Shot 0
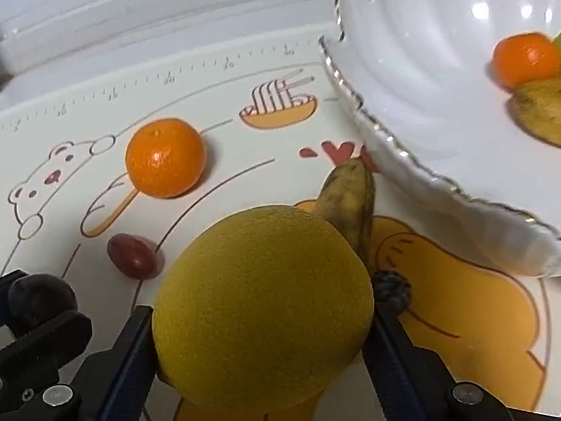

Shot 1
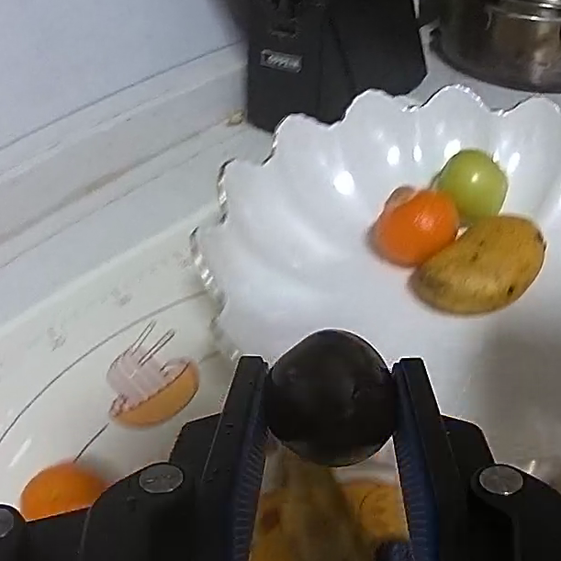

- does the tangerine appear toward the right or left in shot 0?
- left
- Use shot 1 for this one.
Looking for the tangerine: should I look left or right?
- right
